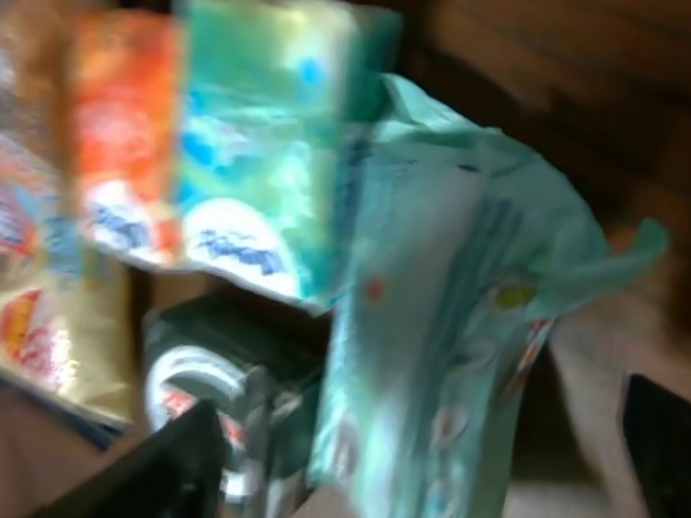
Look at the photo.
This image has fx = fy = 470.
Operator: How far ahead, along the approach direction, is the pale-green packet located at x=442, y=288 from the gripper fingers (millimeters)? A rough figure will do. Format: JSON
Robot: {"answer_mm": 9}
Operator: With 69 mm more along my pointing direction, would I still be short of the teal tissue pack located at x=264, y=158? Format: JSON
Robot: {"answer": false}
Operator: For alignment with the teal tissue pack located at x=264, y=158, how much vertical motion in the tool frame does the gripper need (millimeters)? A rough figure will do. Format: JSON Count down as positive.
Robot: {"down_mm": -46}
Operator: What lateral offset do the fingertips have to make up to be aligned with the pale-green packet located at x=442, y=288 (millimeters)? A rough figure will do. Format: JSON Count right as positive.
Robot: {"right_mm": 7}
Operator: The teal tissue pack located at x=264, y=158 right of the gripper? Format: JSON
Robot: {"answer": false}
